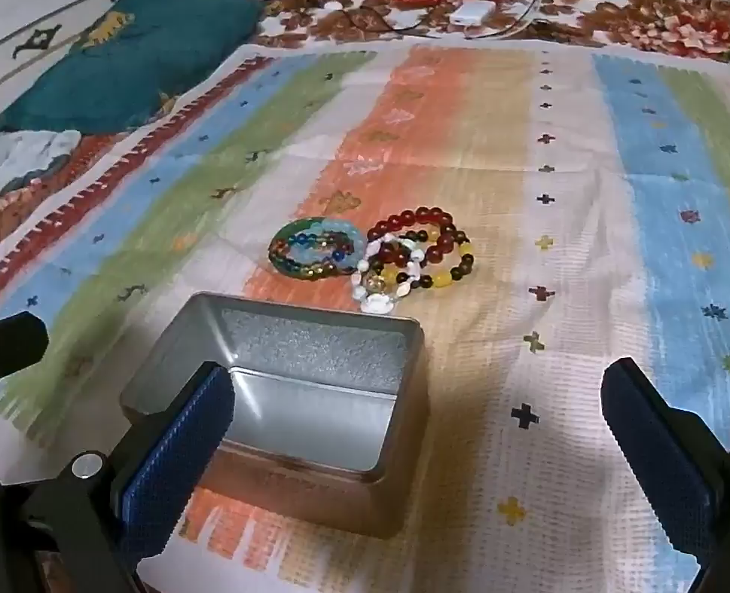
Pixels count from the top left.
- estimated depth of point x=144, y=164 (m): 0.583
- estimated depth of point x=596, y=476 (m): 0.212
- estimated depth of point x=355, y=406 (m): 0.275
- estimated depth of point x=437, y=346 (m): 0.301
